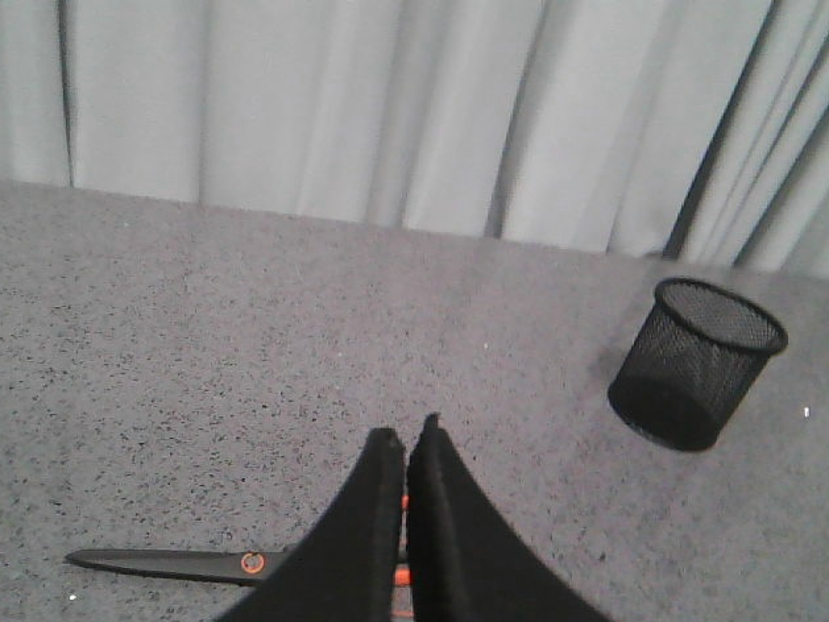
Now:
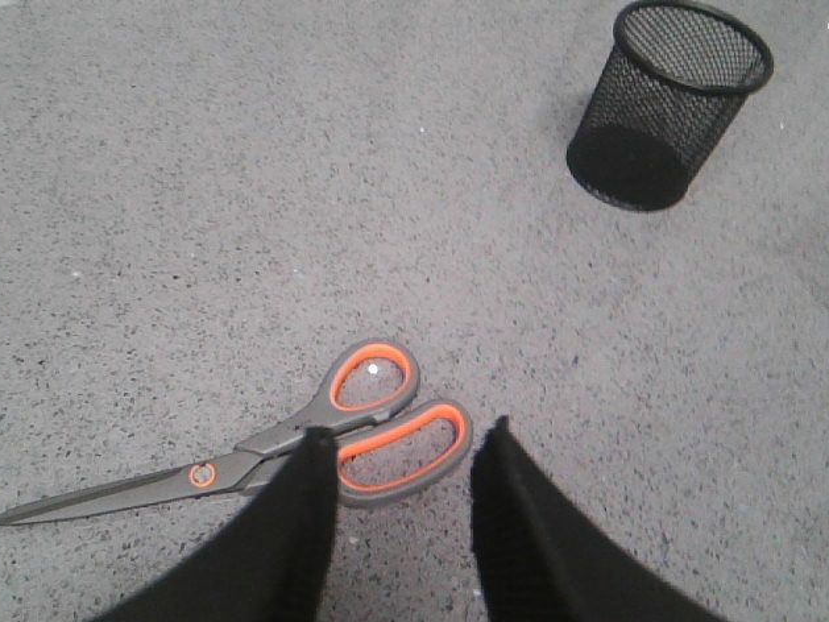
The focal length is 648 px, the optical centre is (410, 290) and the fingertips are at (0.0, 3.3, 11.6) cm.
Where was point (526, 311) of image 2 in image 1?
[560, 505]
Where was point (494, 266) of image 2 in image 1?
[535, 462]
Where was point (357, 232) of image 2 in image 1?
[420, 407]
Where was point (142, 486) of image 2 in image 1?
[199, 560]
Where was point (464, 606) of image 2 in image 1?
out of view
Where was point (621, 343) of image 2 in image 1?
[647, 553]
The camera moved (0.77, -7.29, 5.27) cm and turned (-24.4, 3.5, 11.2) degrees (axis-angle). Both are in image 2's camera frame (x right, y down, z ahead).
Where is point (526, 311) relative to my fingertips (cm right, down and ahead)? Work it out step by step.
Match in image 1: (560, 505)
Lens distortion: small
With the camera's turn undone = (560, 505) rotated by (24.4, -3.5, -11.2) degrees = (524, 195)
Shift in y = 195 − 311 = -116 px
Pixels from centre = 195 − 290 = -95 px
Depth = (focal length × move down − pixels from centre × move ahead) ÷ shift = (648 × (-7.29) − (-95) × 5.27) ÷ (-116) = (-4723.92 − (-500.65)) ÷ (-116) = -4223.27 ÷ (-116) = 36.4 cm
Right of the camera = (x − centre x) × depth ÷ focal length = (526 − 410) × 36.4 ÷ 648 = 6.5 cm
Down from the camera = (y − centre y) × depth ÷ focal length = (311 − 290) × 36.4 ÷ 648 = 1.2 cm
Offset = (right, down, depth) − fingertips = (6.5, 1.2, 36.4) − (0.0, 3.3, 11.6) = (6.5, -2.1, 24.8) cm
Between the fingers? no
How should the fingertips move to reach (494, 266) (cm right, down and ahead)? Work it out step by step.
Match in image 1: (535, 462)
Lens distortion: small
With the camera's turn undone = (535, 462) rotated by (24.4, -3.5, -11.2) degrees = (496, 159)
Shift in y = 159 − 266 = -107 px
Pixels from centre = 159 − 290 = -131 px
Depth = (focal length × move down − pixels from centre × move ahead) ÷ shift = (648 × (-7.29) − (-131) × 5.27) ÷ (-107) = (-4723.92 − (-690.37)) ÷ (-107) = -4033.55 ÷ (-107) = 37.7 cm
Right of the camera = (x − centre x) × depth ÷ focal length = (494 − 410) × 37.7 ÷ 648 = 4.9 cm
Down from the camera = (y − centre y) × depth ÷ focal length = (266 − 290) × 37.7 ÷ 648 = -1.4 cm
Offset = (right, down, depth) − fingertips = (4.9, -1.4, 37.7) − (0.0, 3.3, 11.6) = (4.9, -4.7, 26.1) cm
Between the fingers? no
